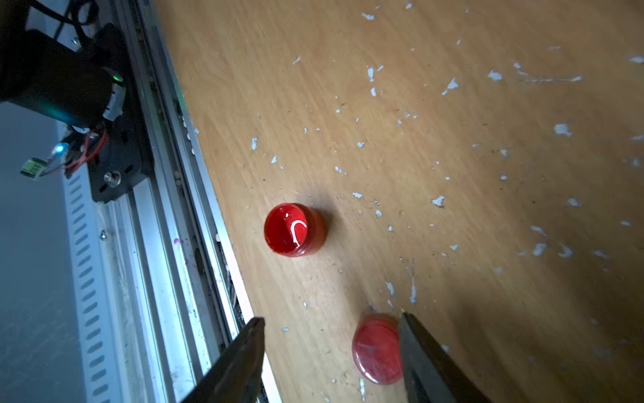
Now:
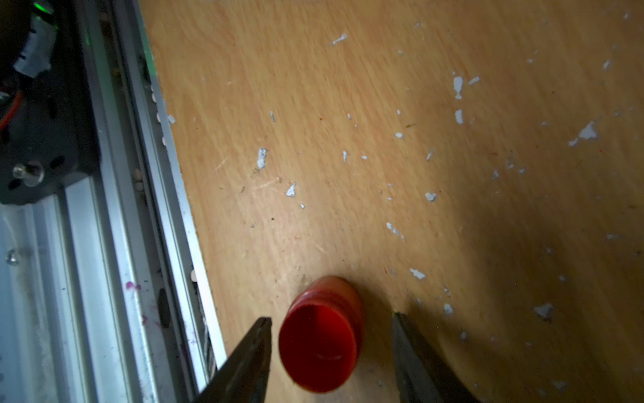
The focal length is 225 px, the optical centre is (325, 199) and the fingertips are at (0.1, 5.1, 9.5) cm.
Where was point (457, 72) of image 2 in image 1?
[369, 65]
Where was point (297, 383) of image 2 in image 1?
[276, 251]
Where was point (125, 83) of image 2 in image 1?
[166, 118]
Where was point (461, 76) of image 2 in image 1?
[372, 67]
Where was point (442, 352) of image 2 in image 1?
[377, 241]
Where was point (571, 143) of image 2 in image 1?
[443, 93]
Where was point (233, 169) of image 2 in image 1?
[237, 154]
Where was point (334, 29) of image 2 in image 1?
[293, 55]
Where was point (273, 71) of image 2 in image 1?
[257, 88]
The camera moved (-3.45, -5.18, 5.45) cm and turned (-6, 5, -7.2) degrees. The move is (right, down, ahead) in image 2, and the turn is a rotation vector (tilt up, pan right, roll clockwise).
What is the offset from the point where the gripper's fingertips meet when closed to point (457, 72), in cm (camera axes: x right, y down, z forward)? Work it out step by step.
Match in image 1: (369, 65)
Lens distortion: small
Without the rotation = (369, 65) rotated by (6, -5, 7.2) degrees = (370, 39)
Disparity in x = 370 - 457 = -87 px
Pixels from centre = 370 - 325 = 45 px
Depth = (focal length * move right - pixels from centre * move ahead) / disparity = (225 * (-3.45) - 45 * 5.45) / (-87) = (-776.25 - 245.25) / (-87) = -1021.5 / (-87) = 11.7 cm
Right of the camera ~ 6.8 cm
Down from the camera ~ -6.1 cm
Offset = (right, down, depth) - fingertips = (6.8, -6.1, 11.7) - (0.1, 5.1, 9.5) = (6.7, -11.2, 2.2) cm
Would the fingertips close on that exact spot? no
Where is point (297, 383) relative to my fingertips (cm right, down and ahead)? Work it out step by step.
Match in image 1: (276, 251)
Lens distortion: small
Without the rotation = (276, 251) rotated by (6, -5, 7.2) degrees = (251, 220)
Disparity in y = 220 - 383 = -163 px
Pixels from centre = 220 - 199 = 21 px
Depth = (focal length * move down - pixels from centre * move ahead) / disparity = (225 * (-5.18) - 21 * 5.45) / (-163) = (-1165.5 - 114.45) / (-163) = -1279.95 / (-163) = 7.9 cm
Right of the camera ~ -1.0 cm
Down from the camera ~ 6.0 cm
Offset = (right, down, depth) - fingertips = (-1.0, 6.0, 7.9) - (0.1, 5.1, 9.5) = (-1.1, 0.9, -1.6) cm
Would the fingertips close on that exact spot? yes
